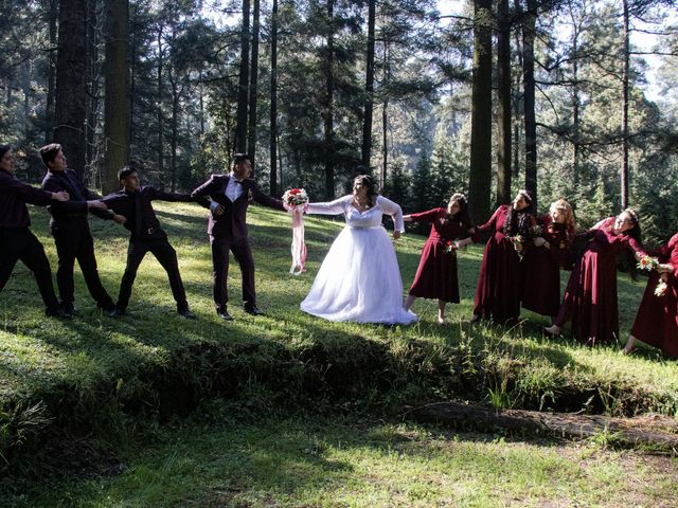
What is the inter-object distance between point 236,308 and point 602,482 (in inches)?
205

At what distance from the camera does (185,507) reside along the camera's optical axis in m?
4.48

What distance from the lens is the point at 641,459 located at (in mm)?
5895

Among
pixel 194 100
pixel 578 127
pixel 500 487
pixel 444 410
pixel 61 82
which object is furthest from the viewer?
pixel 194 100

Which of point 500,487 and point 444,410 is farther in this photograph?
point 444,410

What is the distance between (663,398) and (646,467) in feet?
4.57

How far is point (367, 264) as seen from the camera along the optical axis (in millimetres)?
8250

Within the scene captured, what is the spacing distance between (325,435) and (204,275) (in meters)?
5.24

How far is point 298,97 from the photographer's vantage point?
29.0 metres

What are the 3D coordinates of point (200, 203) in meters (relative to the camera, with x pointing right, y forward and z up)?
(-1.81, 7.43, 0.66)

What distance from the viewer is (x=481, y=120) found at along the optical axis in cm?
1553

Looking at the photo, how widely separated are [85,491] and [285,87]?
26.7 meters

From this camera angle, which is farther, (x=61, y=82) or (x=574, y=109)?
(x=574, y=109)

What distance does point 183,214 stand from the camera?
16609 millimetres

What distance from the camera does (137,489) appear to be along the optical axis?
4664mm

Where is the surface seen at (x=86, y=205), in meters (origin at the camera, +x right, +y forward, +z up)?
(-2.93, 6.60, 0.56)

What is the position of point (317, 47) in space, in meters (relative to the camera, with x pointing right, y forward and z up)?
(-1.05, 27.61, 10.05)

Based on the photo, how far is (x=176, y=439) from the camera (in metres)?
5.73

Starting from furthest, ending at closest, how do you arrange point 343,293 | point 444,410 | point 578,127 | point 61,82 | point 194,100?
point 194,100
point 578,127
point 61,82
point 343,293
point 444,410

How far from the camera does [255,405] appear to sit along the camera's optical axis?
6.43 meters

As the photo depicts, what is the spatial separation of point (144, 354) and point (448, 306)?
225 inches

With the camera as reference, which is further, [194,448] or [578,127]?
[578,127]

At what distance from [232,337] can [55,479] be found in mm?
2630
